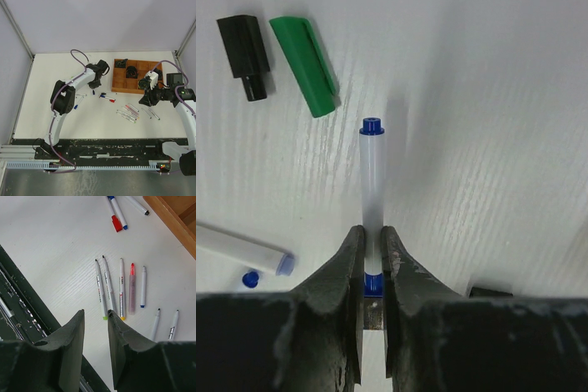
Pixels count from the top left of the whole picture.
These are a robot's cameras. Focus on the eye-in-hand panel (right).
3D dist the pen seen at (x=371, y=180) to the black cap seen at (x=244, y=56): 7 centimetres
